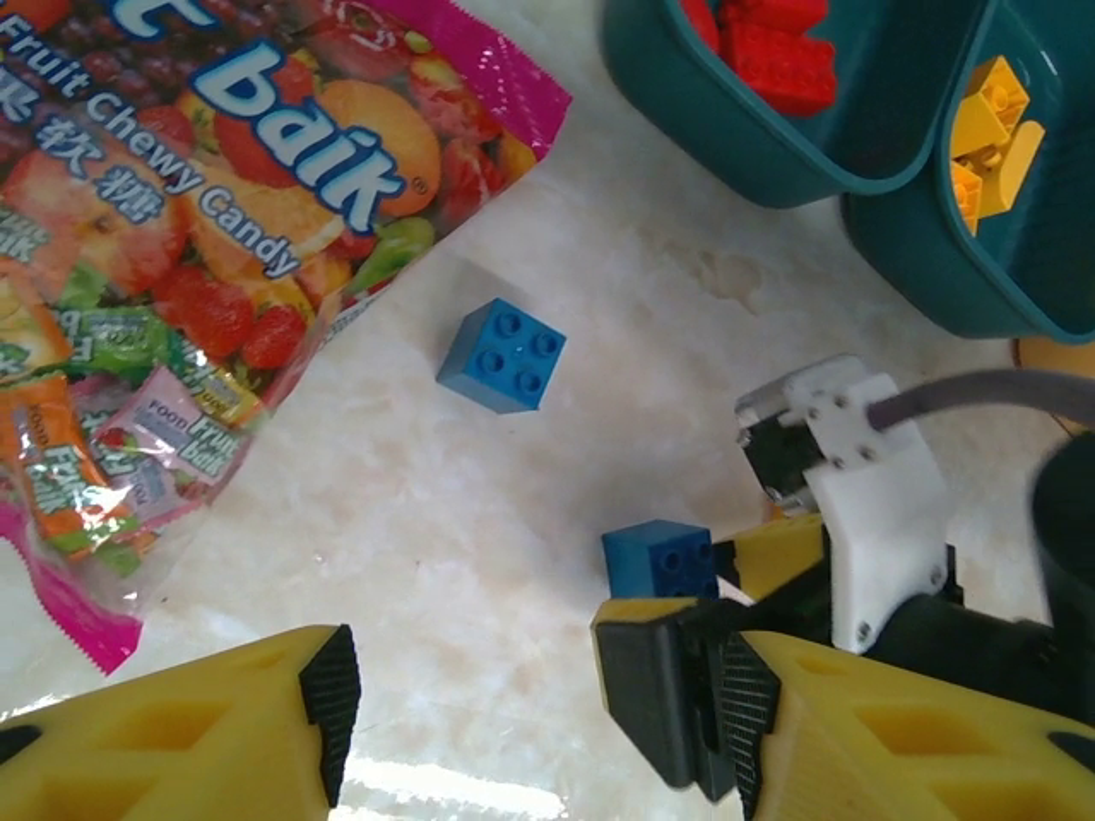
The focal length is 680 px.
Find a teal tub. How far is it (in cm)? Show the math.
Location: (955, 281)
Edge pixels: (969, 60), (969, 336)
Size in pixels = 336 − 60 = 276 px
True size ≈ 14.4 cm
Depth = focal length × true size ÷ size in pixels = 680 × 14.4 ÷ 276 = 35.5 cm
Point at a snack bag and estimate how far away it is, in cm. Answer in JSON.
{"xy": [226, 170], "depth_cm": 19.8}
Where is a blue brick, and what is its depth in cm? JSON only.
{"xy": [500, 363], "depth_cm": 24.6}
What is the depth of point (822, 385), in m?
0.190
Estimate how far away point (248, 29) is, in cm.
20.8
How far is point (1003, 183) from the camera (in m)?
0.375
